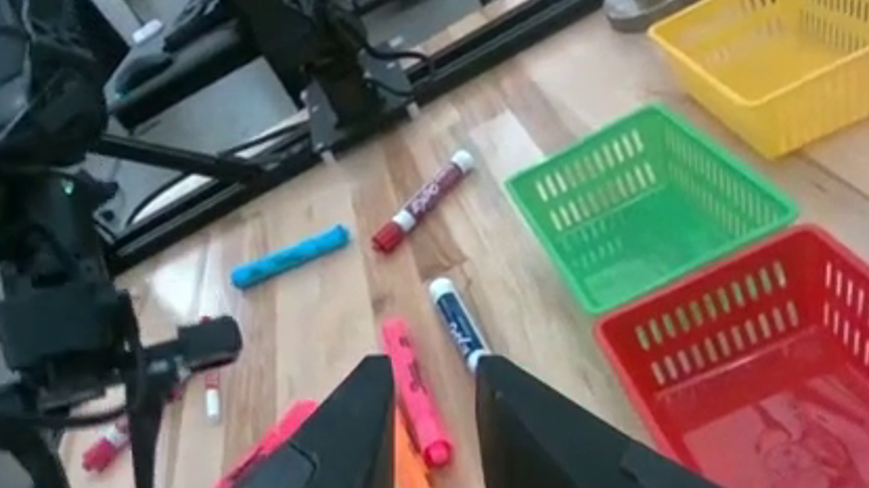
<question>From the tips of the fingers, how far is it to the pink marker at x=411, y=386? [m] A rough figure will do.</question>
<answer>I estimate 0.32 m.</answer>
